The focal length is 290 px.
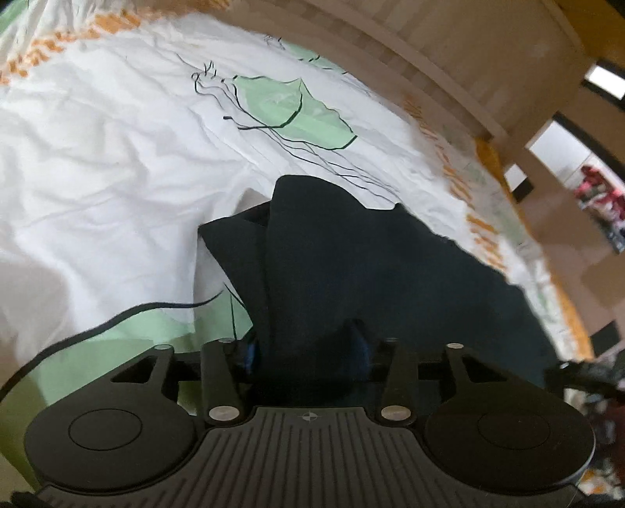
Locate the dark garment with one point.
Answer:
(351, 266)

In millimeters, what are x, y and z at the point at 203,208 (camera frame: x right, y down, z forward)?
(-70, -35, 183)

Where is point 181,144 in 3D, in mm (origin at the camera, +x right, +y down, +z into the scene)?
(-105, -97, 211)

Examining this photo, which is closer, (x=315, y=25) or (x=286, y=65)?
(x=286, y=65)

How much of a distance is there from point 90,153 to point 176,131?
0.267 feet

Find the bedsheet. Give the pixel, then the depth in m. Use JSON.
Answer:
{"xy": [97, 164], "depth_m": 0.152}

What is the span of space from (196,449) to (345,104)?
0.596 metres

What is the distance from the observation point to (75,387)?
3.34 inches

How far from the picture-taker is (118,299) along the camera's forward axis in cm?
11.2

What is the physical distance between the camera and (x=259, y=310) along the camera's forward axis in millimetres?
133

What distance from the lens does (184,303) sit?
0.136 meters

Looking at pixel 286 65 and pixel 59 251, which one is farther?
pixel 286 65

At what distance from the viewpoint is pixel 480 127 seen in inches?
41.43

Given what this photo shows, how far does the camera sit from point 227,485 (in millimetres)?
39

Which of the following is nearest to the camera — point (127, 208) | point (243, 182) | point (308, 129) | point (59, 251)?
point (59, 251)

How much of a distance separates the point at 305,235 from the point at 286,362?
3.04 inches

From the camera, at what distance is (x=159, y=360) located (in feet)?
0.264

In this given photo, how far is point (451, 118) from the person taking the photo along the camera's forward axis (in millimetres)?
1014
